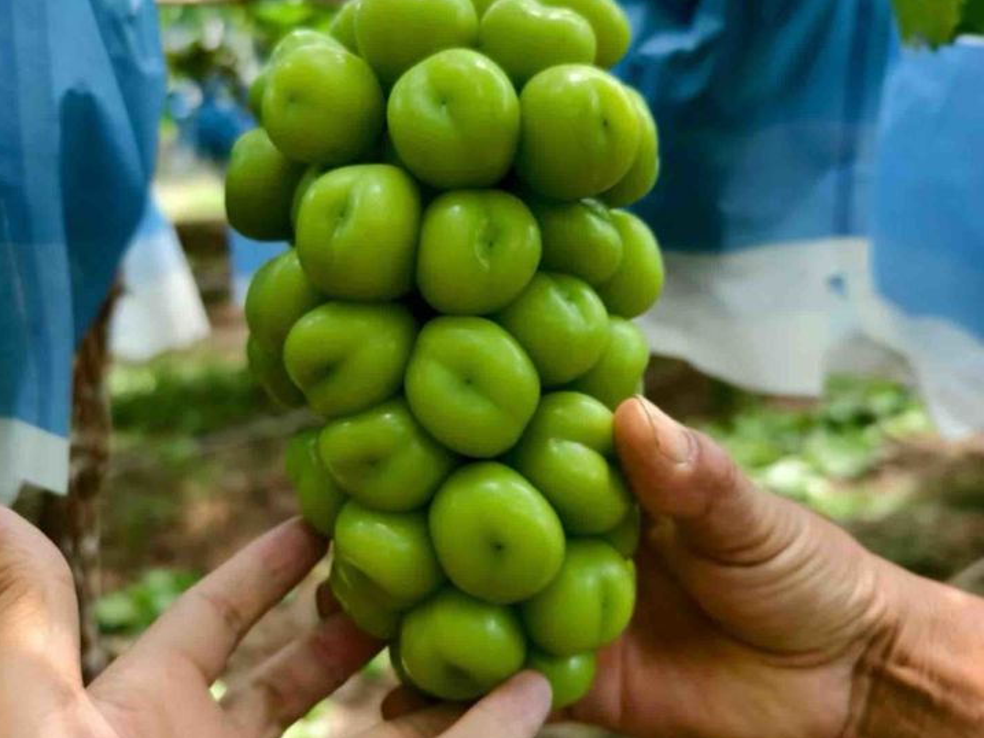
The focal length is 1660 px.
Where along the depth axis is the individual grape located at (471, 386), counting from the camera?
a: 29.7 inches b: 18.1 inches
b
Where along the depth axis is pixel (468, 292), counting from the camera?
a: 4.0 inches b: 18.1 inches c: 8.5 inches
b
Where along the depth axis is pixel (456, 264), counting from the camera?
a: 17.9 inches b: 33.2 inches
a
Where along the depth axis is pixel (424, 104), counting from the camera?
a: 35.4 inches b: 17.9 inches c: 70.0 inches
b
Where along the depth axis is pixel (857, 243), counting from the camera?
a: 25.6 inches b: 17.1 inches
a
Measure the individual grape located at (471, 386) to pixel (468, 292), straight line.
1.0 inches
